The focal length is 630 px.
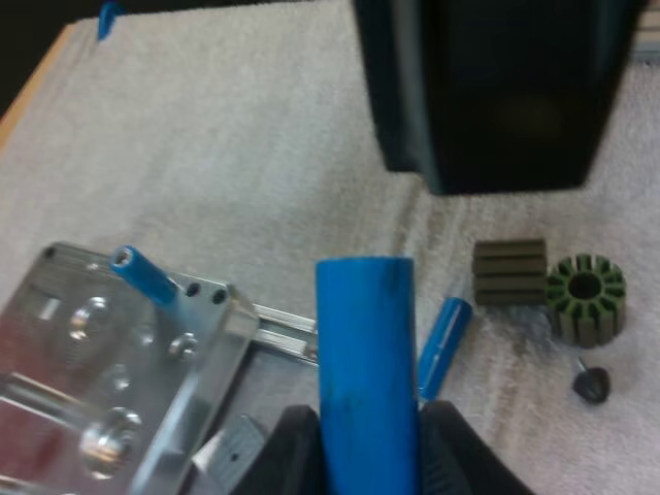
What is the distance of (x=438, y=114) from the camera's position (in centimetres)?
8.0

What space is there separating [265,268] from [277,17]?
0.290 metres

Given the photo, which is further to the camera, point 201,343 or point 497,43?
point 201,343

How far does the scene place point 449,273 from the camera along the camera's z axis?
1.355ft

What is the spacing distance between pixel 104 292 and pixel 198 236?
0.099 meters

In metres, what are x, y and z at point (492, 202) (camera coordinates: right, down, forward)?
(0.102, -0.039, 0.429)

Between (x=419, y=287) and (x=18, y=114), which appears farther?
(x=18, y=114)

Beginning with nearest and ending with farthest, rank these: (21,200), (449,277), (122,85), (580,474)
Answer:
(580,474)
(449,277)
(21,200)
(122,85)

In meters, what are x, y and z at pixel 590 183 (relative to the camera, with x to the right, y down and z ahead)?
(0.161, -0.050, 0.410)

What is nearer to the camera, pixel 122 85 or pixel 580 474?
pixel 580 474

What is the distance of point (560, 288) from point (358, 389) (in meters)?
0.276

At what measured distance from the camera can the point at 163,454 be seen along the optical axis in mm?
364

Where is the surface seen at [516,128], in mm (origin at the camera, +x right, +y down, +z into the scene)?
(22, -16, 78)

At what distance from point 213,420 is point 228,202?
0.185 m

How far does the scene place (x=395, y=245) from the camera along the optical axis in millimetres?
438

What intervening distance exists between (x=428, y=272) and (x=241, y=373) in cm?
14.4

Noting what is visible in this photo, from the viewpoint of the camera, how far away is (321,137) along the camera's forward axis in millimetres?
518

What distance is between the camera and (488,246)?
383 mm

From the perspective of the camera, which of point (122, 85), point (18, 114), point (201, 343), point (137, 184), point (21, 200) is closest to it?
point (201, 343)

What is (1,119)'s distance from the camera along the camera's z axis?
739 millimetres

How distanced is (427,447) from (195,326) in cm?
31.7

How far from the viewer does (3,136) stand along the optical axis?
689mm

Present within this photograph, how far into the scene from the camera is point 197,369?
0.376 m
